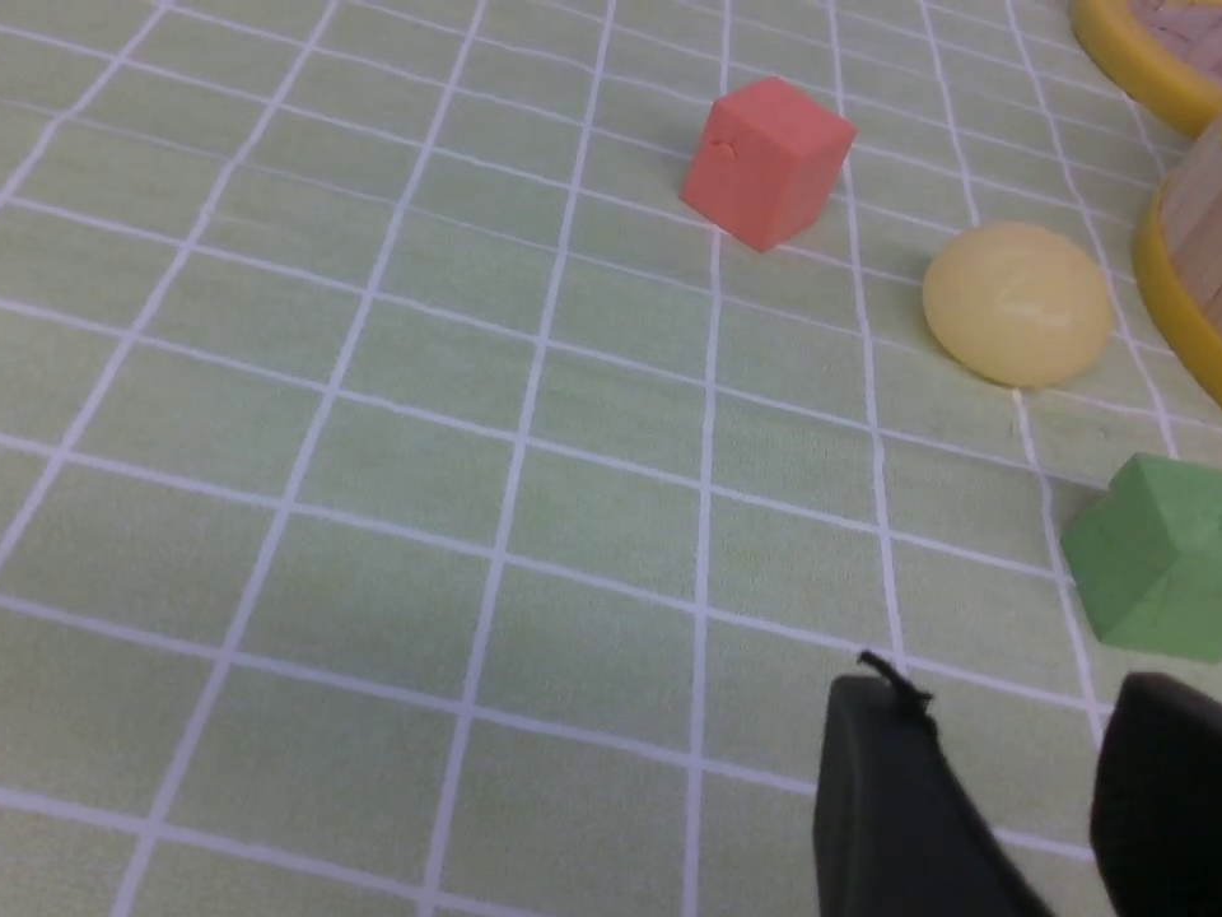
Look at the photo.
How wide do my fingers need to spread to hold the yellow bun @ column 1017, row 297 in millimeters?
54

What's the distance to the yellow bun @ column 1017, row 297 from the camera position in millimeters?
330

